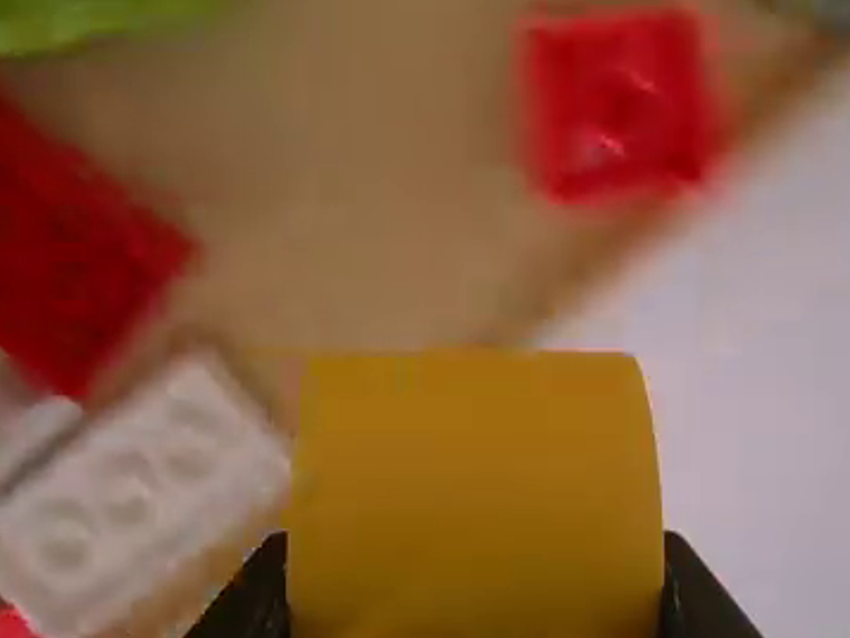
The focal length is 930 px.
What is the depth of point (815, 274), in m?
0.190
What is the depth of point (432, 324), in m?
0.187
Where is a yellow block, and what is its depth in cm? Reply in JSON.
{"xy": [477, 493], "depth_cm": 8.0}
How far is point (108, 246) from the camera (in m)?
0.162
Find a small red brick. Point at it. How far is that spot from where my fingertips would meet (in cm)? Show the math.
Where the fingertips would meet: at (458, 589), depth ≈ 9.5 cm
Small red brick: at (615, 103), depth ≈ 16.4 cm
Forward = object depth - fingertip depth = 16.4 - 9.5 = 6.9 cm
Right of the fingertips ≈ 2.8 cm
Down from the fingertips ≈ -6.1 cm
Straight-line distance = √(forward² + right² + down²) = √(6.9² + 2.8² + (-6.1)²) = 9.6 cm
